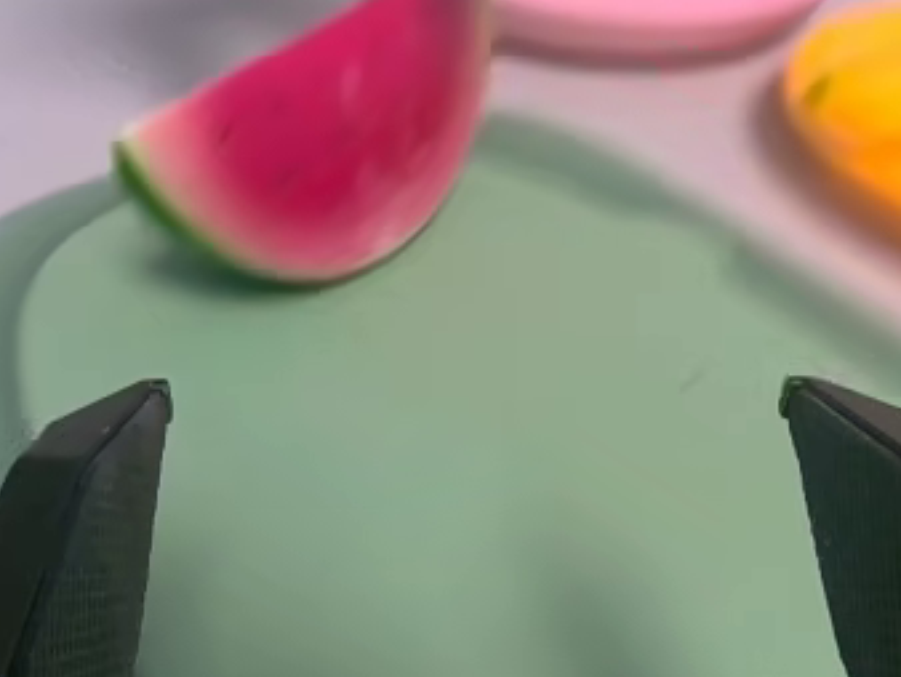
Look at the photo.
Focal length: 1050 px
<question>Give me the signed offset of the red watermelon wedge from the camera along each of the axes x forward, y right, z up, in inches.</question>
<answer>(9.3, -0.8, 1.7)</answer>
